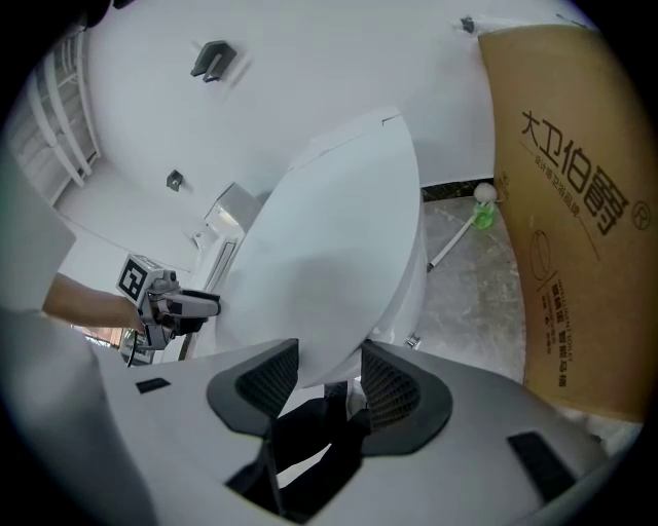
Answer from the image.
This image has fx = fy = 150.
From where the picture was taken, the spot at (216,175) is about 34.8 inches away.
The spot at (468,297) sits 16.3 inches from the camera.
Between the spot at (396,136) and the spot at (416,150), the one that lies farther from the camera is the spot at (416,150).
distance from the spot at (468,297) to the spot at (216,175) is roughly 61.9 inches
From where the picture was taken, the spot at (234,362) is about 2.6 inches away.
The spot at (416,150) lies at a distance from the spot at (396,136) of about 18.4 inches.
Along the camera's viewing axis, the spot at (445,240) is 21.7 inches out.
